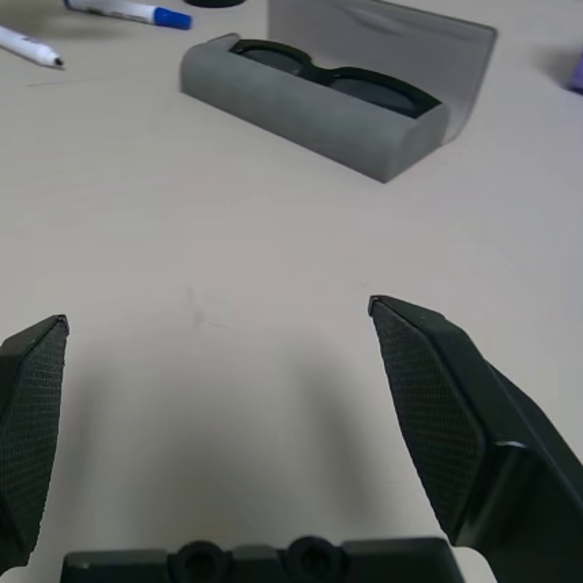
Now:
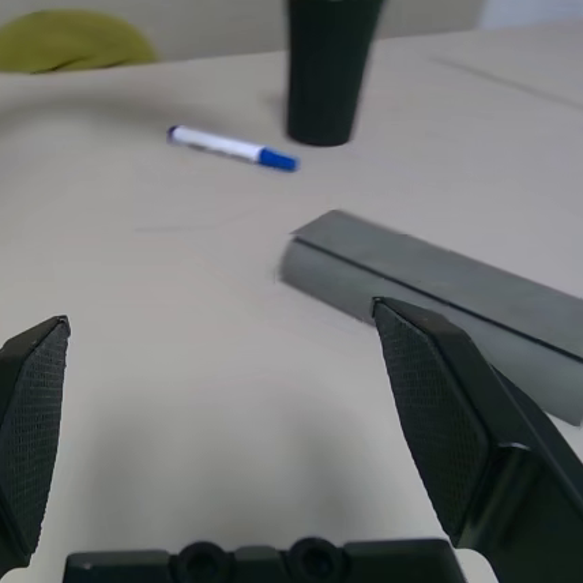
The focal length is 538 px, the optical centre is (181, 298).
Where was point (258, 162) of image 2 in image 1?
[154, 23]
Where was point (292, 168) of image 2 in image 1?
[187, 26]
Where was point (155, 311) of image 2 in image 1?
[57, 146]
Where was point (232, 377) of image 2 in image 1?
[130, 191]
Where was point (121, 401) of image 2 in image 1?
[28, 214]
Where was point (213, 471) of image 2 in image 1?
[114, 258]
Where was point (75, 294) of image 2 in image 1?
out of view
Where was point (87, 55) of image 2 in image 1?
out of view
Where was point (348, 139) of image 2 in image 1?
out of view
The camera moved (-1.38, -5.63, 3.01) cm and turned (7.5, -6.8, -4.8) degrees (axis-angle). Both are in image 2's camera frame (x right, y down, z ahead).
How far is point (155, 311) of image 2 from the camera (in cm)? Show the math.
In image 1: (57, 146)
Lens distortion: small
Without the rotation = (57, 146) rotated by (-7.5, 6.8, 4.8) degrees = (135, 215)
Parallax in y = 215 - 311 = -96 px
Pixels from centre = 215 - 298 = -83 px
Depth = (focal length · move down - pixels from centre · move ahead) / parallax = (538 · (-5.63) - (-83) · 3.01) / (-96) = (-3028.94 - (-249.83)) / (-96) = -2779.11 / (-96) = 28.9 cm
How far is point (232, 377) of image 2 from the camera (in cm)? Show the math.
In image 1: (130, 191)
Lens distortion: small
Without the rotation = (130, 191) rotated by (-7.5, 6.8, 4.8) degrees = (200, 262)
Parallax in y = 262 - 377 = -115 px
Pixels from centre = 262 - 298 = -36 px
Depth = (focal length · move down - pixels from centre · move ahead) / parallax = (538 · (-5.63) - (-36) · 3.01) / (-115) = (-3028.94 - (-108.36)) / (-115) = -2920.58 / (-115) = 25.4 cm
